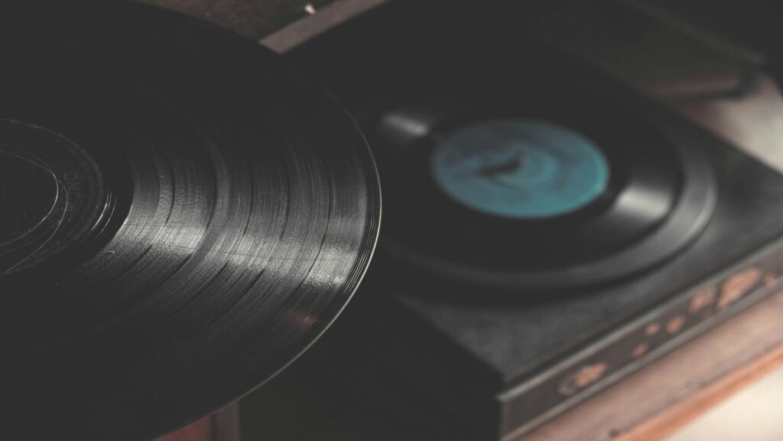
Prompt: What's larger, the vinyl record at [535, 192] or the teal record label at [520, 168]?
A) the vinyl record
B) the teal record label
Response: A

